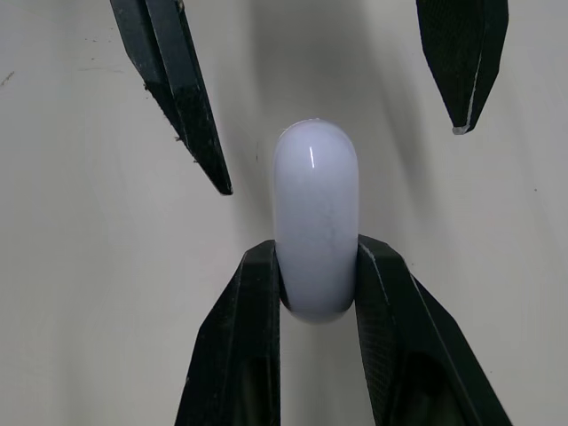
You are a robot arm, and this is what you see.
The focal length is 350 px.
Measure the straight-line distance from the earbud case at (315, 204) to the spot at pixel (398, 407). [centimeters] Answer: 4.3
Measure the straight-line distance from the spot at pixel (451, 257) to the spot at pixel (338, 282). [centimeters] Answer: 12.2
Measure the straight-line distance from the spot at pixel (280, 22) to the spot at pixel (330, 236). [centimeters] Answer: 16.4
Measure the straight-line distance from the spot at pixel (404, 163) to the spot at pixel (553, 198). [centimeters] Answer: 8.6
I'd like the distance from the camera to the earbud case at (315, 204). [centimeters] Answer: 7.6
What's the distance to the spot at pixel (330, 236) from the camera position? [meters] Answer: 0.077
